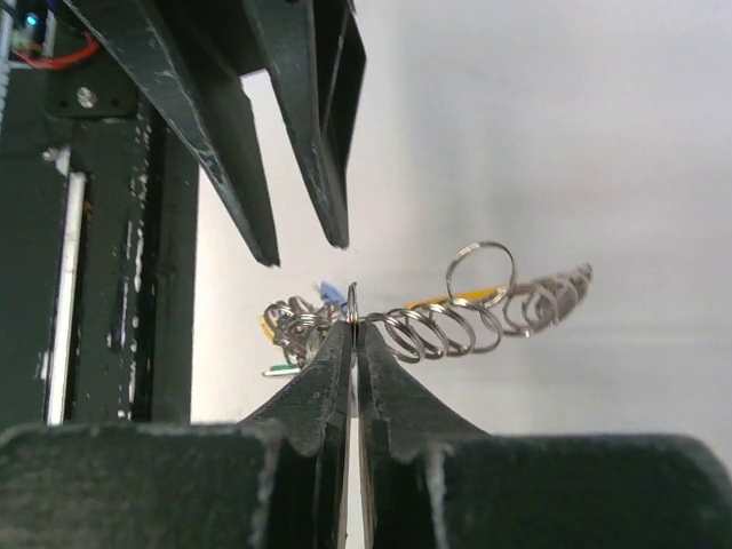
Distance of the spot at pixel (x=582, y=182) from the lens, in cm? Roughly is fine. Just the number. 39
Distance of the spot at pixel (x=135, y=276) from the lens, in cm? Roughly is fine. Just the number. 36
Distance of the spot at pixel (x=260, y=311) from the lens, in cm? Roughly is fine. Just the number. 36
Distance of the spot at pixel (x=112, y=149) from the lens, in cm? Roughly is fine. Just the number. 39
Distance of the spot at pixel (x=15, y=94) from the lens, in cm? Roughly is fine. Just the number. 39
